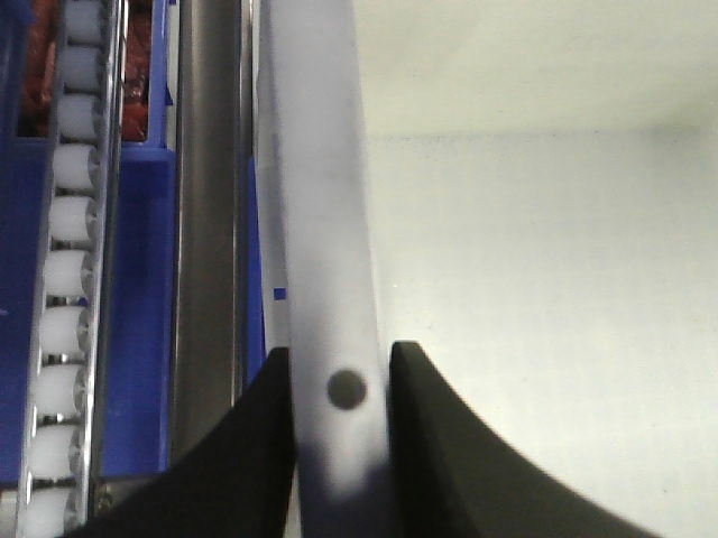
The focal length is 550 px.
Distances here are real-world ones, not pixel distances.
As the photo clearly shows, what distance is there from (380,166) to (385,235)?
4.3cm

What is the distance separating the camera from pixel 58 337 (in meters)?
0.34

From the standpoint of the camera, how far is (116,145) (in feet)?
1.28

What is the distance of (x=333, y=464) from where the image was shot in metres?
0.09

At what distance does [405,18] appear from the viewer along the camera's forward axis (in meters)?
0.23

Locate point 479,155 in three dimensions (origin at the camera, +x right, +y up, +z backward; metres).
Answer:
(0.077, 0.050, -0.318)

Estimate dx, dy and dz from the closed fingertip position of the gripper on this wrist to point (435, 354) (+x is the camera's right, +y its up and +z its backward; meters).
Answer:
(0.048, -0.028, -0.170)

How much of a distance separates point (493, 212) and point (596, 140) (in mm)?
85

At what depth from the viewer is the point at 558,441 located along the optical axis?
11.33 inches

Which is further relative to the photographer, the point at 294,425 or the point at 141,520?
the point at 294,425

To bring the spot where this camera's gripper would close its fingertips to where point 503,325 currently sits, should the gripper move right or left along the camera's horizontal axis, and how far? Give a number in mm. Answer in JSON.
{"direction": "right", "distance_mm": 86}

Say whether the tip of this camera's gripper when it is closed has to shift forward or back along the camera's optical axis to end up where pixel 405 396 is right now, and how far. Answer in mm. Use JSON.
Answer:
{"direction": "back", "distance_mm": 26}

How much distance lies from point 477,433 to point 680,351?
286mm

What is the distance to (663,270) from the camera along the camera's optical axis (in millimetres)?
323

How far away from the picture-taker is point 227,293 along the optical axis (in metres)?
0.33

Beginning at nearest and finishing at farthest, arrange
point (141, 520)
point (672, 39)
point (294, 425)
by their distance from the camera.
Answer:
1. point (141, 520)
2. point (294, 425)
3. point (672, 39)

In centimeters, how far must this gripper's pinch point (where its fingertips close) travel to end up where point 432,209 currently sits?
19.7

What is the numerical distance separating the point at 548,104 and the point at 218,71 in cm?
20.3

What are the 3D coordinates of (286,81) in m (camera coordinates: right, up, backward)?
(-0.011, 0.030, -0.103)

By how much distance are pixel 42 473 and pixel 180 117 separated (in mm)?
222

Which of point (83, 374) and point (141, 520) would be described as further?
point (83, 374)

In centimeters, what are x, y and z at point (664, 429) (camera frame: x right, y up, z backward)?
(17.4, -10.2, -30.4)

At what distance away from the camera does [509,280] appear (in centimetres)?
30.8

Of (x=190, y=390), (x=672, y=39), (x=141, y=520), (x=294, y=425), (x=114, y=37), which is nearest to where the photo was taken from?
(x=141, y=520)

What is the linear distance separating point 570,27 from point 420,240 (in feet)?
0.41

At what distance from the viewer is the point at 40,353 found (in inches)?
13.12

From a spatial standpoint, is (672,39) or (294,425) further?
(672,39)
